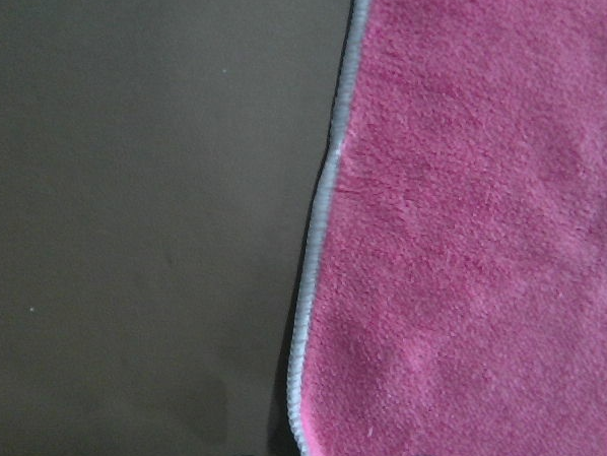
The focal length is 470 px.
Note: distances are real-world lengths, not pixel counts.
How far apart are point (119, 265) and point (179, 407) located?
0.183 feet

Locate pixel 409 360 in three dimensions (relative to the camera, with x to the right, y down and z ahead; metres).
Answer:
(0.039, 0.049, 0.174)

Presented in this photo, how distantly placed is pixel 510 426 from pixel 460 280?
0.059 metres

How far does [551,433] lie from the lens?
18.1 cm

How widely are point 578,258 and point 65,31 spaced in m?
0.206

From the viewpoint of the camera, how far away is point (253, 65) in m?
0.172

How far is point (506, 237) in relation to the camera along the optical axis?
17.8cm

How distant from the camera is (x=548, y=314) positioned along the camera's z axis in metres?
0.180

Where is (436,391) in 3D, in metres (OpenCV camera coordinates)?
(0.050, 0.061, 0.176)

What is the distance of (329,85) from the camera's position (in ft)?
0.573

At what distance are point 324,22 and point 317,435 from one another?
0.496ft

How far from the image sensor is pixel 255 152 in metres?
0.172

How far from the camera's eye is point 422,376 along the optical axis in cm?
17.5

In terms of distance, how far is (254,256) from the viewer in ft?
0.566

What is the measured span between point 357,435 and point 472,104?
0.129m

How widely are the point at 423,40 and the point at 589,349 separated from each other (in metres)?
0.134

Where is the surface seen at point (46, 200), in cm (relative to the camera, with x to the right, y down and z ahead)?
(-9.1, -1.0, 16.6)

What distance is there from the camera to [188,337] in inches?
6.73
